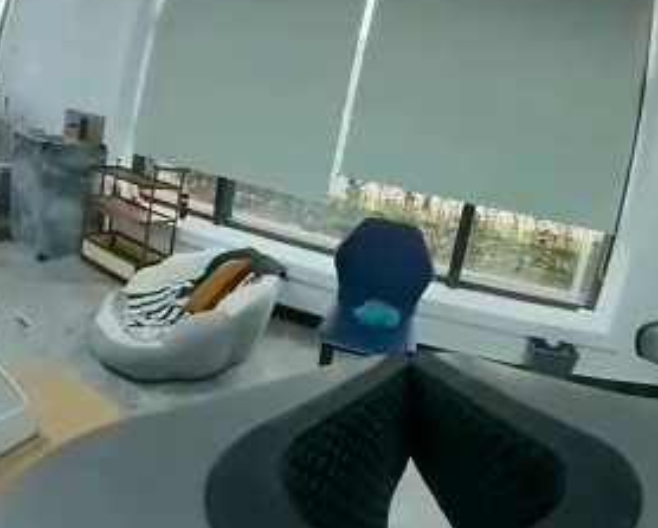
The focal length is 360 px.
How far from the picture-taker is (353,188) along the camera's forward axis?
2.335 meters

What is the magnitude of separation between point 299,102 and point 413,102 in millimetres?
752

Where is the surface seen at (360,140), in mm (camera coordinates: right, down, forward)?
(184, -759, 2120)

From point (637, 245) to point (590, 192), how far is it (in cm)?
43.6

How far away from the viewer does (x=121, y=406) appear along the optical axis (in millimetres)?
1437

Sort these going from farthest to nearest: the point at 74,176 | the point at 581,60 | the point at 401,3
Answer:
the point at 74,176, the point at 401,3, the point at 581,60

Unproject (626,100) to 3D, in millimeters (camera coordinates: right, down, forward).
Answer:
(1726, -900, 1482)

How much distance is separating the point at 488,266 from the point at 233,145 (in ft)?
6.328

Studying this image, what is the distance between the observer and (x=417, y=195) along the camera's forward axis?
2.186 m

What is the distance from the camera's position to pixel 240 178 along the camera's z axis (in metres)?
2.498

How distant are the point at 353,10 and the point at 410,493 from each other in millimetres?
2558

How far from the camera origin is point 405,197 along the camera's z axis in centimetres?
221.9

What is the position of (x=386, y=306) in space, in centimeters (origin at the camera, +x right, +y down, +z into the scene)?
(24.7, 19.0, 156.5)

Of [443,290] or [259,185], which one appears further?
[259,185]

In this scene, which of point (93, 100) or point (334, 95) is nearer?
point (334, 95)

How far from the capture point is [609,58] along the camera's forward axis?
1.442m

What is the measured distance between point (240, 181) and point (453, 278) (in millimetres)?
1600

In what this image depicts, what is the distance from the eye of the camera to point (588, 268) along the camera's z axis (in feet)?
6.322

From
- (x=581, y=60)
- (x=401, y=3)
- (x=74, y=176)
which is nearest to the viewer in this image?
(x=581, y=60)

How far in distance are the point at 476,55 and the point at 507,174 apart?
2.443 ft

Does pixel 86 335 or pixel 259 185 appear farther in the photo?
pixel 259 185

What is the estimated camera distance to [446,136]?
1926mm

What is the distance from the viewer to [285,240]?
8.506 ft
